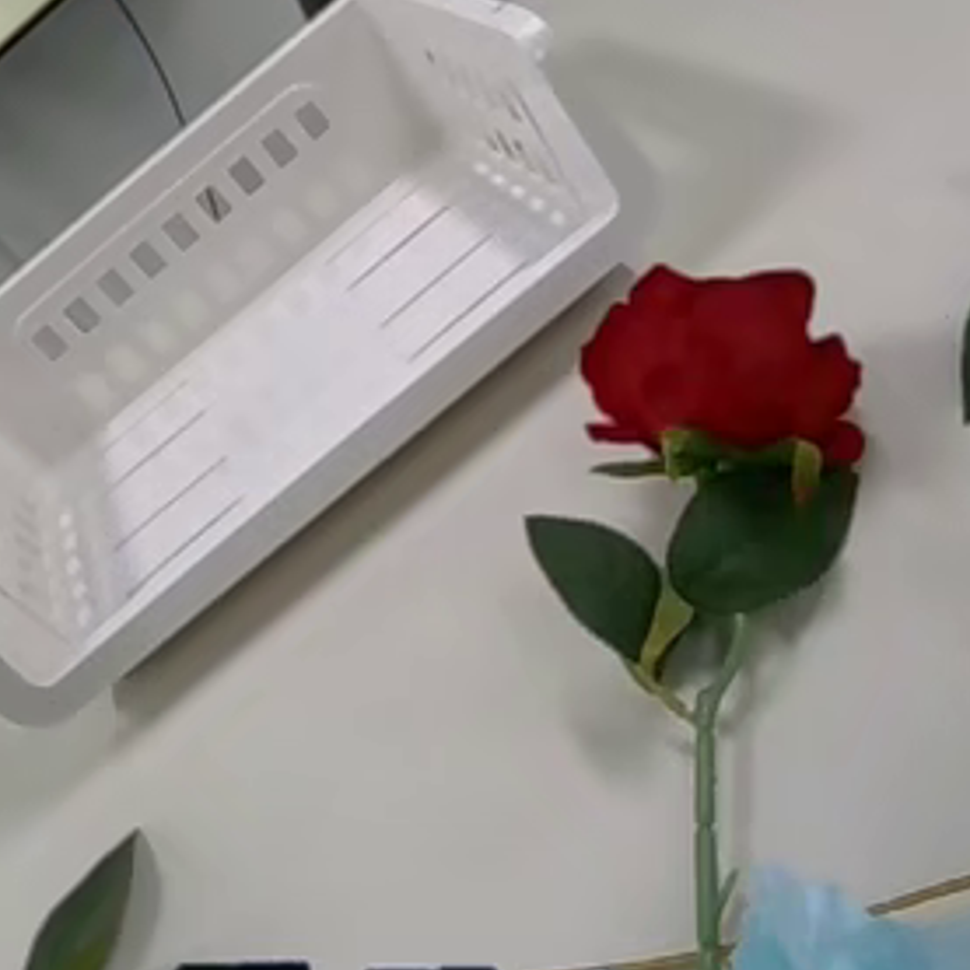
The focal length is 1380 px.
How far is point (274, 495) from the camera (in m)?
0.580
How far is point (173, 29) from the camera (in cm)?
219.9
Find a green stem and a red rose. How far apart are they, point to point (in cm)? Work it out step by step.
Green stem: pixel (705, 775), depth ≈ 39.2 cm
Red rose: pixel (751, 362), depth ≈ 42.9 cm
Difference across the image ≈ 12.0 cm
Depth difference = 42.9 − 39.2 = 3.7 cm
Distance = √(difference across the image² + depth difference²) = √(12.0² + 3.7²) = 12.6 cm
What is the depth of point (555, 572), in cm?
42.2
